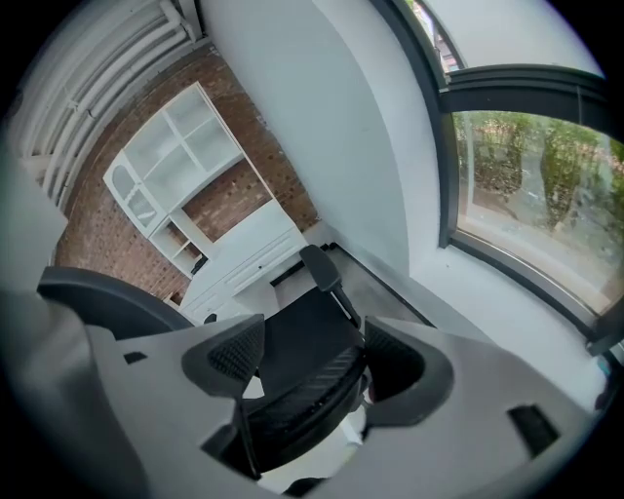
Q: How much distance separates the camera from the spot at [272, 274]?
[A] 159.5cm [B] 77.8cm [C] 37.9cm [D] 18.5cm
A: [A]
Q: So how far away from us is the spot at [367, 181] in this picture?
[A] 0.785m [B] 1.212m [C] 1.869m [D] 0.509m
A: [D]
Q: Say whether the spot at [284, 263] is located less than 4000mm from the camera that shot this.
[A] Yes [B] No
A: [A]
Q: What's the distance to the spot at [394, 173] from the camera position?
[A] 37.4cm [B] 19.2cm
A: [A]
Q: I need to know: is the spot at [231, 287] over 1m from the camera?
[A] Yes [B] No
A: [B]
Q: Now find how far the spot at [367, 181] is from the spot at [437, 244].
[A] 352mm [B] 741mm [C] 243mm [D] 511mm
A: [D]
